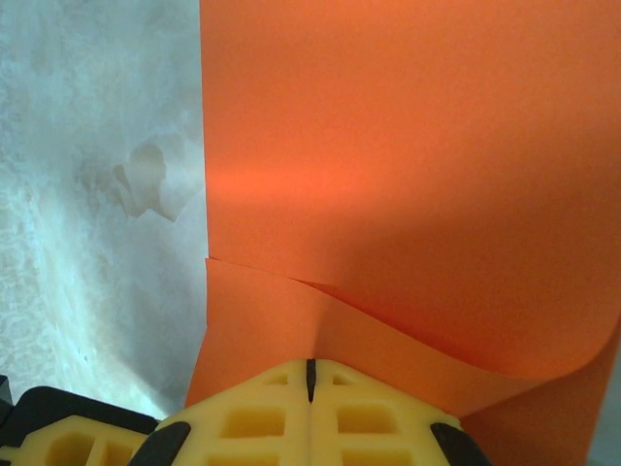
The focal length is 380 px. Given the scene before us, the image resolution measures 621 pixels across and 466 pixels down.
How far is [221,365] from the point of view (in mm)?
122

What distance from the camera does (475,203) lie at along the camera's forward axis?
6.5cm

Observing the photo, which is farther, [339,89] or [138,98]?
[138,98]

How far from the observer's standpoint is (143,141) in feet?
0.44

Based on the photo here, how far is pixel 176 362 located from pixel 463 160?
0.411 ft

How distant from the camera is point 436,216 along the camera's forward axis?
70 millimetres

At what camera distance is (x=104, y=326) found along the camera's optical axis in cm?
18.5

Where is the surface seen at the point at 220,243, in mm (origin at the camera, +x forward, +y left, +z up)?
(114, 27, -2)

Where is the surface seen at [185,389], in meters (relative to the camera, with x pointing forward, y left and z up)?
(0.142, 0.047, -0.057)

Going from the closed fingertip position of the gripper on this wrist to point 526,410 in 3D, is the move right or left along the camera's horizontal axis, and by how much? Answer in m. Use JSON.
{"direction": "right", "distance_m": 0.037}

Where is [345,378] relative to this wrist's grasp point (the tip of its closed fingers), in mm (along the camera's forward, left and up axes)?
(-13, -7, 5)

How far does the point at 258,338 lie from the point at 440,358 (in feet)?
0.17

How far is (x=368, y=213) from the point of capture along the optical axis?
79 mm

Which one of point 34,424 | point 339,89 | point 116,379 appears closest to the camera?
point 339,89

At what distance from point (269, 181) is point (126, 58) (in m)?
0.08

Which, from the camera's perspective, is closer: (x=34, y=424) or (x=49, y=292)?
(x=34, y=424)

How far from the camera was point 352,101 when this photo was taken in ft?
0.25

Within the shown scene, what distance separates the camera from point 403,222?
2.93 inches

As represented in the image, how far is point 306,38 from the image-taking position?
83mm

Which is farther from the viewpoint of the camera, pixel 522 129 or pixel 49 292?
pixel 49 292

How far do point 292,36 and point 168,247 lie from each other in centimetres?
8.3

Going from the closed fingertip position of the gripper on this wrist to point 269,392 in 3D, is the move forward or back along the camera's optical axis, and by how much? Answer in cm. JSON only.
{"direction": "back", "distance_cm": 1.9}

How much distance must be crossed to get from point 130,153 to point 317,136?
3.57 inches

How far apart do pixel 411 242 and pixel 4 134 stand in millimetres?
295

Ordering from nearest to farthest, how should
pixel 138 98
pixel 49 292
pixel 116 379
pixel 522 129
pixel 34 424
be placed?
pixel 522 129
pixel 34 424
pixel 138 98
pixel 116 379
pixel 49 292

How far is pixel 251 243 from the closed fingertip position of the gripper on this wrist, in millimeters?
39

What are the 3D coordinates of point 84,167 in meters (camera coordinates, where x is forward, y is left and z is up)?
(0.173, 0.103, 0.032)
